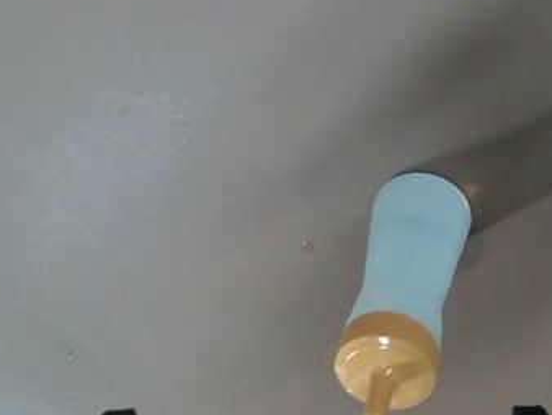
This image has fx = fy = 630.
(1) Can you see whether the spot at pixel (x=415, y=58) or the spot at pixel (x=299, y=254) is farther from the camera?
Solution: spot at pixel (x=299, y=254)
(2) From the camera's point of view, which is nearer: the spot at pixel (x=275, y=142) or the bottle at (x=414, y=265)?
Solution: bottle at (x=414, y=265)
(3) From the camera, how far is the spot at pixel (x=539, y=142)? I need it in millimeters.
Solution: 393
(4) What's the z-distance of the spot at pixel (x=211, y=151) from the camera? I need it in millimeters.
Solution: 480
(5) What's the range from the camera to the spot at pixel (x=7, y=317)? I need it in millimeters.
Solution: 668
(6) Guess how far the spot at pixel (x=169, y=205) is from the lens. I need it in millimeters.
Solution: 522
